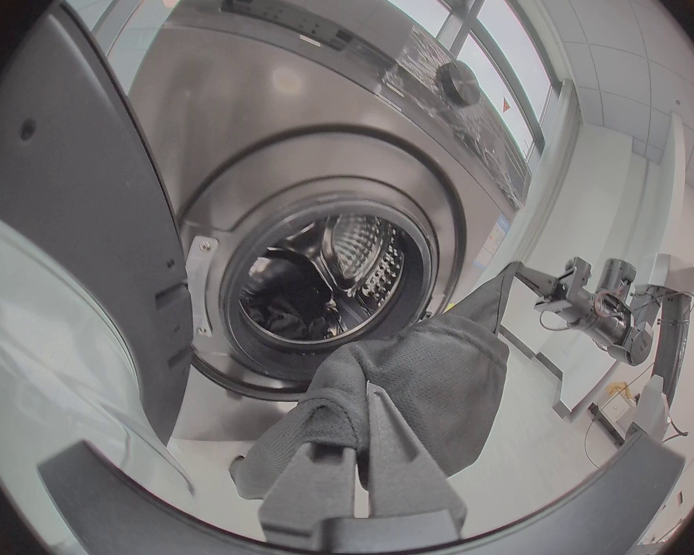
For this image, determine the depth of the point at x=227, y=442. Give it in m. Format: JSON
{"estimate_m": 0.313}
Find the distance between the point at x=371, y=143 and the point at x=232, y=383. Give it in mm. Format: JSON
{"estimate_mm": 374}
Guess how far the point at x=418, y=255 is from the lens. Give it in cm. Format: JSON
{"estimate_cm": 29.3}
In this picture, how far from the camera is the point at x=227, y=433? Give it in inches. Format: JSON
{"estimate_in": 11.9}
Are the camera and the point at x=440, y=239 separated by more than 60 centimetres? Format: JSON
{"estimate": false}
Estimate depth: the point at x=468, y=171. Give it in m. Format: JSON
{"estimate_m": 0.227}
